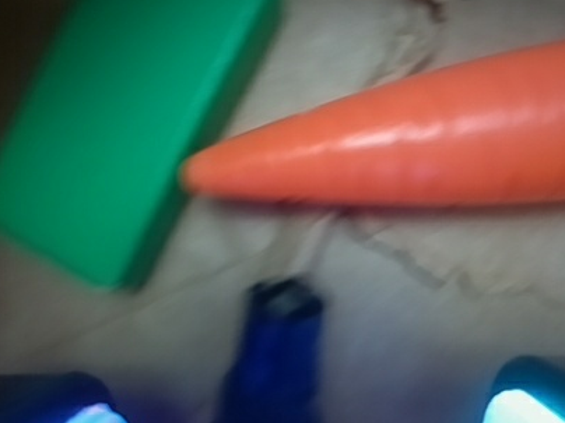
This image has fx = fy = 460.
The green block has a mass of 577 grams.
Tell me the distance from the viewpoint to the green block near (132, 91).
77 mm.
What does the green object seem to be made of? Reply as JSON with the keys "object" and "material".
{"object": "green block", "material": "plastic or painted wood"}
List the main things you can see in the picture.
Carrot, green block, dark blue object, gripper parts
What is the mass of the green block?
The green block has a mass of 577 grams.
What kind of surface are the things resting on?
A pale surface with darker, vein-like marks
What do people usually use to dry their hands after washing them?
A towel
If I drew a straight line from the orange carrot near (488, 117) to the green block near (132, 91), how long would it be?
56 mm.
